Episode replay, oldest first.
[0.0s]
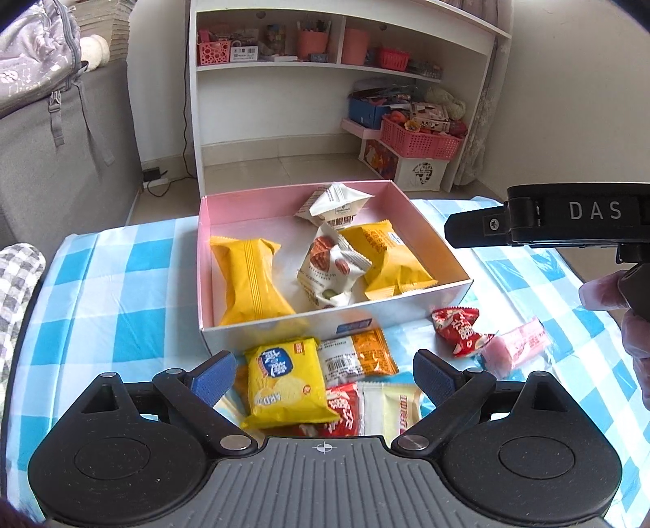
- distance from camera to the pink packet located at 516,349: 24 centimetres
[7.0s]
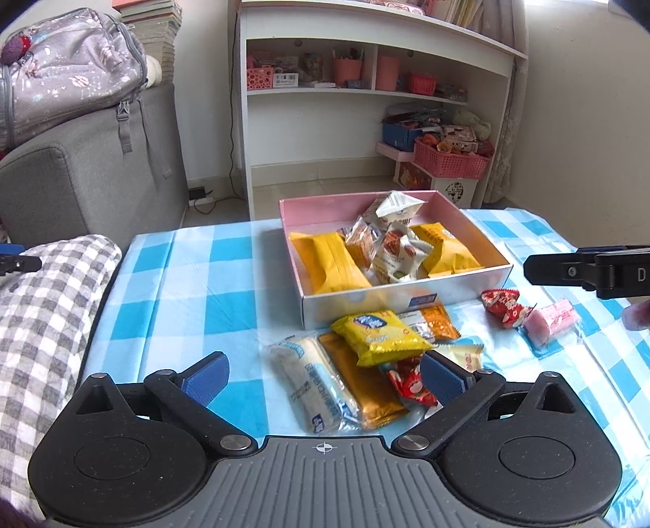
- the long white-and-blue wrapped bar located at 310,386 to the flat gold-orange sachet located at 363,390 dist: 4 centimetres
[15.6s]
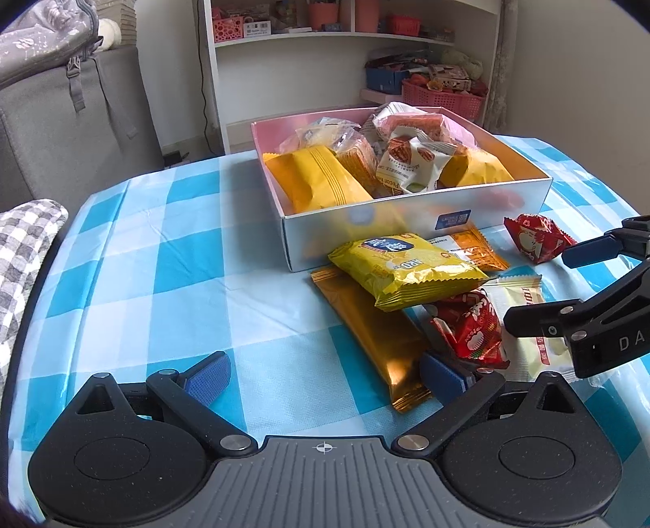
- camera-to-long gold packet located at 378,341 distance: 15 centimetres
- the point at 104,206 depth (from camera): 26 centimetres
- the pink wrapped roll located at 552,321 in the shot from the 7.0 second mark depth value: 27 centimetres
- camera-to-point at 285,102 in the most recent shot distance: 108 centimetres
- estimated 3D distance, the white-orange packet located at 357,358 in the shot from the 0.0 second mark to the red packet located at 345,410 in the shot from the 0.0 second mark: 6 centimetres
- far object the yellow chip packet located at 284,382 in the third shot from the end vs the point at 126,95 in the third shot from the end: The point at 126,95 in the third shot from the end
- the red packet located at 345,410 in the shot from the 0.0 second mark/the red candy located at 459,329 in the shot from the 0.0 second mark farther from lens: The red candy
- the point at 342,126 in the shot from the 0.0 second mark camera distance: 122 centimetres
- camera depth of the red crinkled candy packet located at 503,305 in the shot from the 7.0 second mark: 29 centimetres
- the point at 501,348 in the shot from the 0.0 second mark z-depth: 24 centimetres
